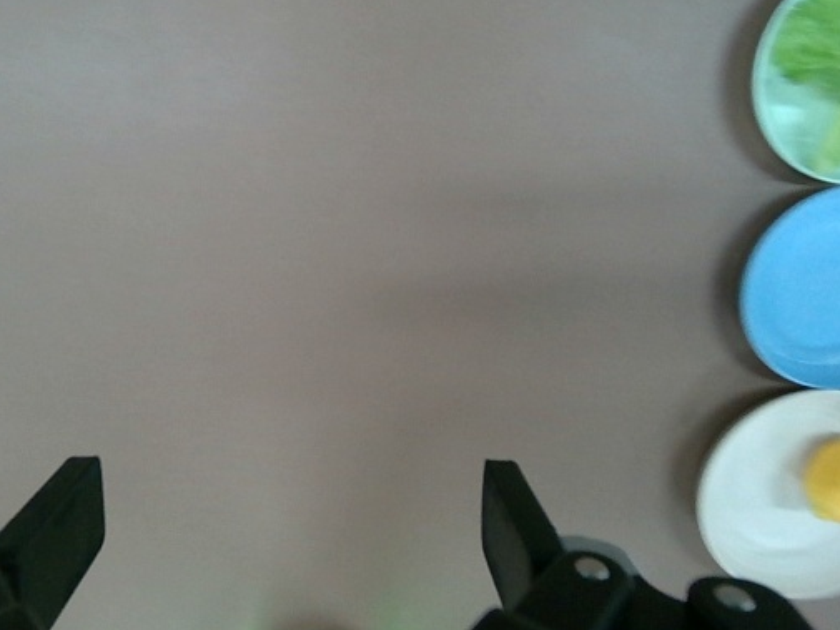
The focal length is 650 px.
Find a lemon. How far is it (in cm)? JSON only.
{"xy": [832, 471], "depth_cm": 62.2}
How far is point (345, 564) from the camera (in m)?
0.68
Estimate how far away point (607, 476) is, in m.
0.66
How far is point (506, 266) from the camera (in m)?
0.61
